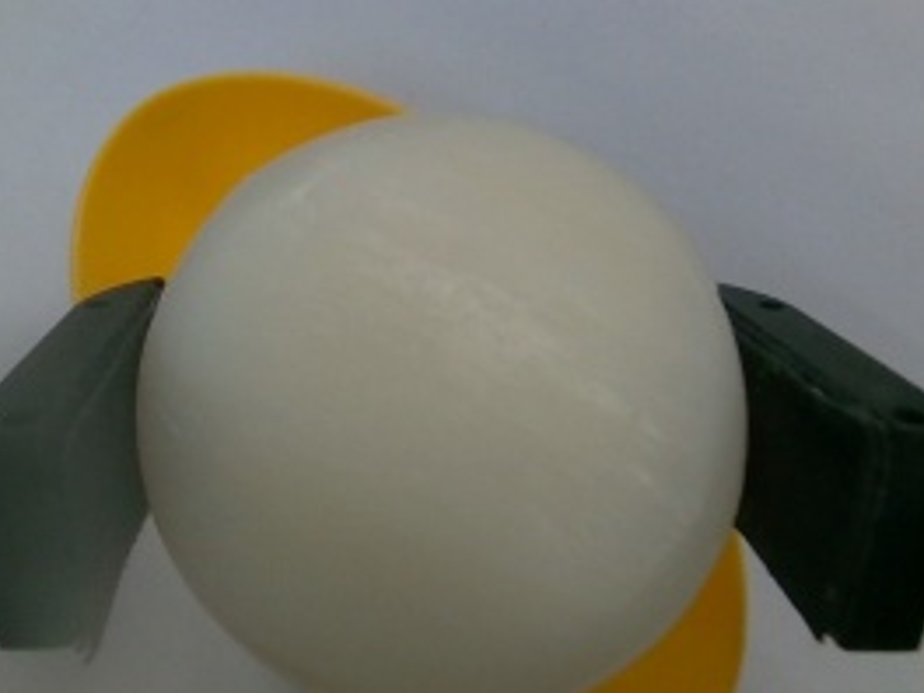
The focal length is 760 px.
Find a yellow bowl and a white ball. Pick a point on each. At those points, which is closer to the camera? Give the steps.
Yellow bowl: pixel (197, 138), depth ≈ 14.2 cm
White ball: pixel (446, 425), depth ≈ 6.6 cm
Compare the depths: 6.6 < 14.2
Closer to the camera: white ball
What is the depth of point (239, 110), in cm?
14.1
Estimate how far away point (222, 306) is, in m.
0.072
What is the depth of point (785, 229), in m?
0.176
